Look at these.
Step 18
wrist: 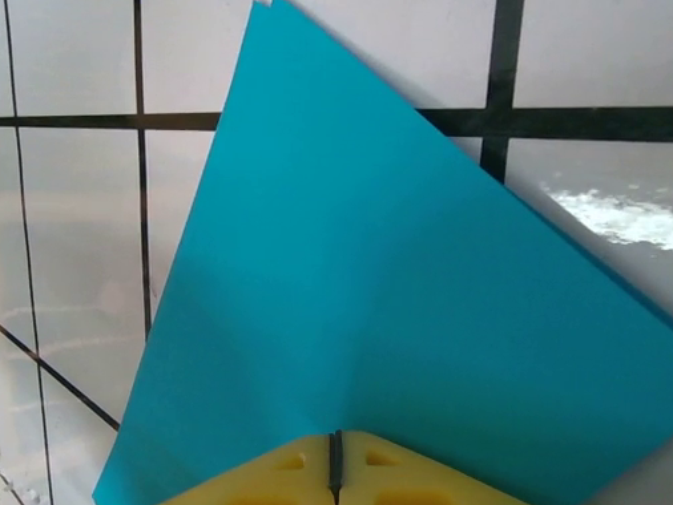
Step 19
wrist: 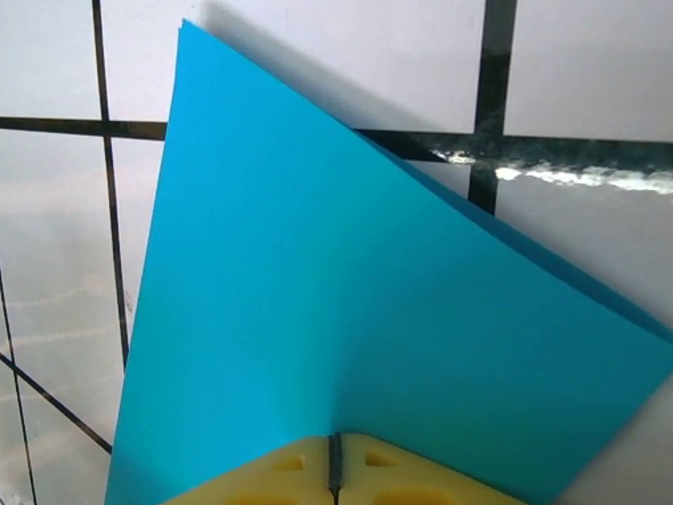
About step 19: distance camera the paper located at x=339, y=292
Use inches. 3.5 inches
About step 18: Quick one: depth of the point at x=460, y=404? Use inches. 3.2 inches
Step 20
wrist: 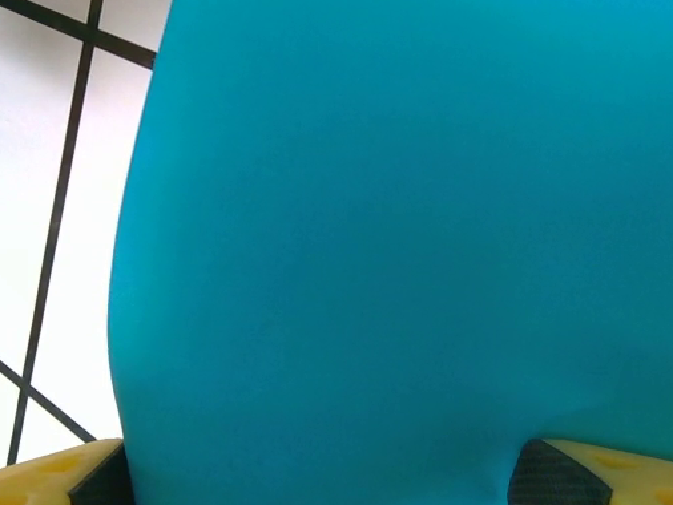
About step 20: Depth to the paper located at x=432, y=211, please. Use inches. 3.5 inches
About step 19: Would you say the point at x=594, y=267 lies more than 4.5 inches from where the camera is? No
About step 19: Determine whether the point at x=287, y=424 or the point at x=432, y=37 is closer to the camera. The point at x=432, y=37
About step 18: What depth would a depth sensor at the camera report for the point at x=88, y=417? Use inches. 7.5 inches
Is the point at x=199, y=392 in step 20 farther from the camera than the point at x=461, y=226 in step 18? Yes
